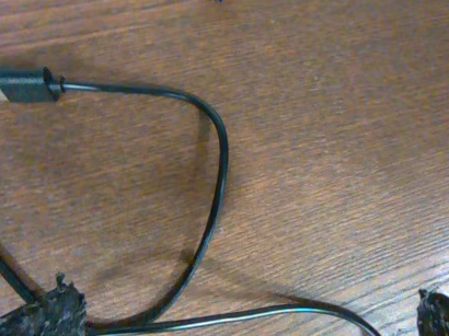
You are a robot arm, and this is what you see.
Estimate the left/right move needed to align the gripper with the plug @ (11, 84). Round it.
left: 0.09 metres
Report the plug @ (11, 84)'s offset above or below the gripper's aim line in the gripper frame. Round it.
up: 0.05 metres
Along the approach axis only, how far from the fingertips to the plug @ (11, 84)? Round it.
0.06 metres
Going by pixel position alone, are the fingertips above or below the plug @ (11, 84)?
below
